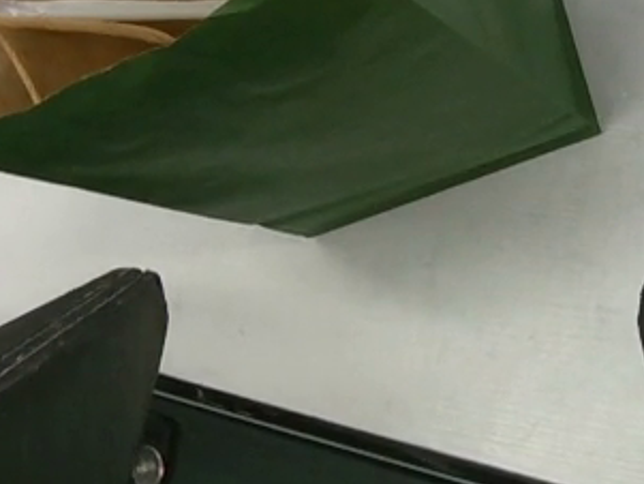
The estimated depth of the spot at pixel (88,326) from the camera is 124 mm.
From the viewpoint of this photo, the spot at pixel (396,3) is 275 mm away.
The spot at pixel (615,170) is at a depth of 452 mm.
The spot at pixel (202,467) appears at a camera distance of 604 mm.
